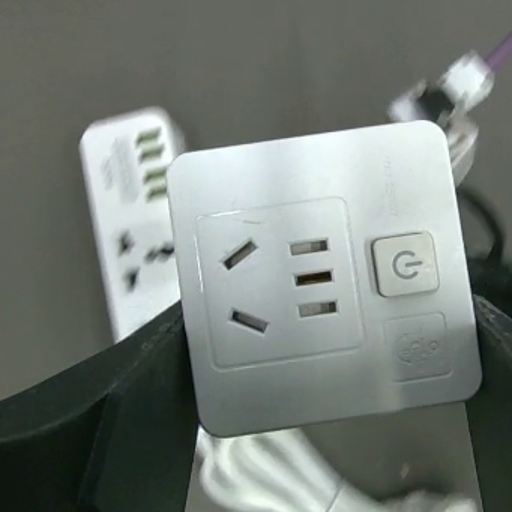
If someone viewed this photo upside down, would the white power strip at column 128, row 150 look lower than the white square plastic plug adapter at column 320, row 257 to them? Yes
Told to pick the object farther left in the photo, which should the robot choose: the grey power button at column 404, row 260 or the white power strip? The white power strip
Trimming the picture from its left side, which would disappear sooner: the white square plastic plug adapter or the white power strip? The white power strip
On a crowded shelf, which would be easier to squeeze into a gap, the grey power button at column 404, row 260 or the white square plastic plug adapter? The grey power button
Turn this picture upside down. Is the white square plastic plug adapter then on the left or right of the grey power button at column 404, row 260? Right
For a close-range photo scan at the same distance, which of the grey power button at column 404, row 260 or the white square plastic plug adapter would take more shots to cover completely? The white square plastic plug adapter
